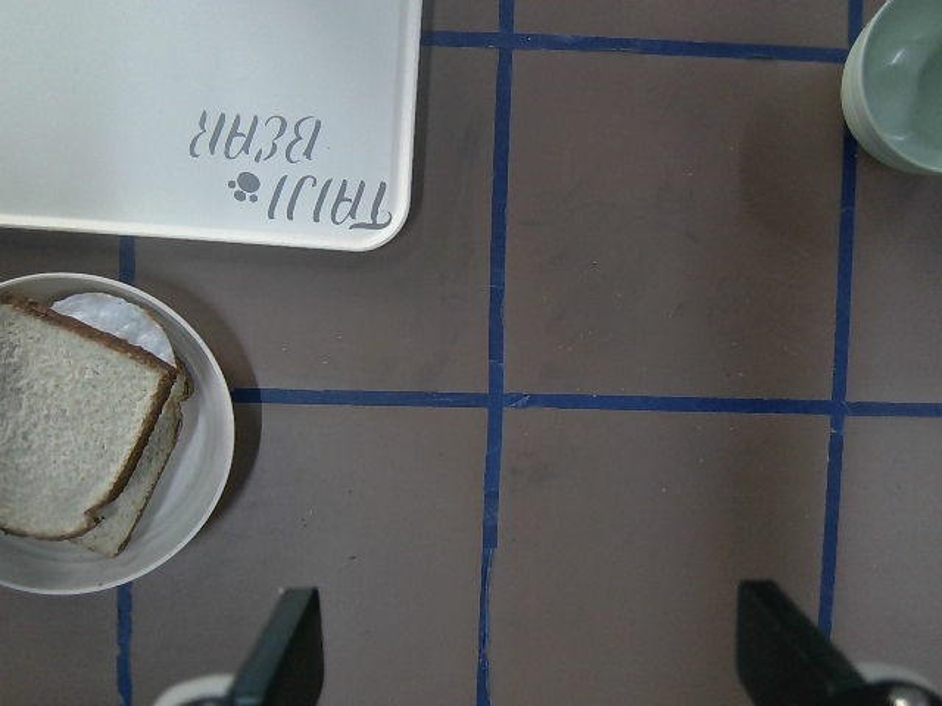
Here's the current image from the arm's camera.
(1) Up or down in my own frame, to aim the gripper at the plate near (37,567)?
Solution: down
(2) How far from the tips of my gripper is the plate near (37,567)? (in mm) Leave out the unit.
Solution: 426
